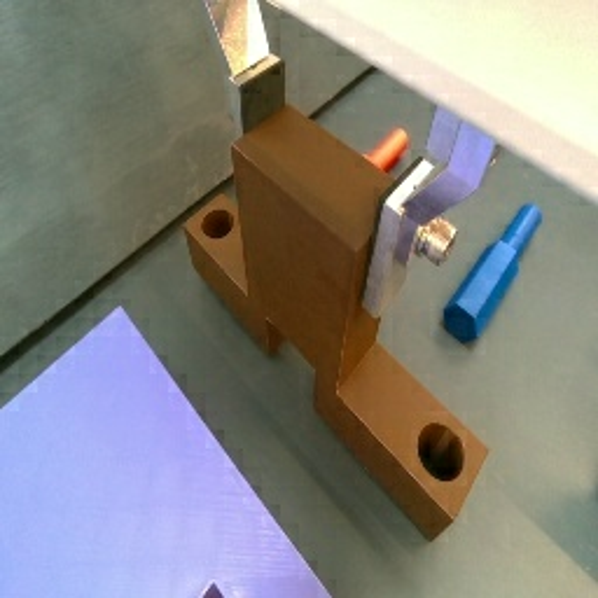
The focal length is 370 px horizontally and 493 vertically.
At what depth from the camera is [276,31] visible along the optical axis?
31.3 cm

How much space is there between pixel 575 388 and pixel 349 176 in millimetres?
162

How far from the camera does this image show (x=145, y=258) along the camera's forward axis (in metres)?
0.259

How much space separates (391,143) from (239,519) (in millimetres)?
242

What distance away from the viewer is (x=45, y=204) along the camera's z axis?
223 mm

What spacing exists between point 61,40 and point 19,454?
196 millimetres

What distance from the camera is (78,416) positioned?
0.465ft

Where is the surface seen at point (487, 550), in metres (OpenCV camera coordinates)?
(0.088, 0.084, 0.163)

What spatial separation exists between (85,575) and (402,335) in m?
0.177

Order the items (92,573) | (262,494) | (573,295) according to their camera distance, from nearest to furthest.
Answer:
(92,573) → (262,494) → (573,295)

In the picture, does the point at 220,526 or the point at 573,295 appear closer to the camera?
the point at 220,526

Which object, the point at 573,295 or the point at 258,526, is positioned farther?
the point at 573,295

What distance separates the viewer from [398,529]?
16.9 centimetres

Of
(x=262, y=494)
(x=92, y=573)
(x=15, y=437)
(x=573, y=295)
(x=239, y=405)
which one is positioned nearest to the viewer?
(x=92, y=573)

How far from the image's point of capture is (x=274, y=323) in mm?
200

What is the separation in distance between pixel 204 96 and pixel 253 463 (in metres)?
0.207

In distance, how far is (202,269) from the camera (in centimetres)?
25.1

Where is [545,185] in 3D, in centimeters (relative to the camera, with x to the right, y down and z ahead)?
(19.9, -6.8, 28.4)

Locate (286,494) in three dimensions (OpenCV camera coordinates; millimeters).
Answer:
(-3, 71, 178)

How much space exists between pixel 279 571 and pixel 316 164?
0.111 meters

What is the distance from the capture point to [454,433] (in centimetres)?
18.0

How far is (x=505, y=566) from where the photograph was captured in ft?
0.525

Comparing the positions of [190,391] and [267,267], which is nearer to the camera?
[267,267]
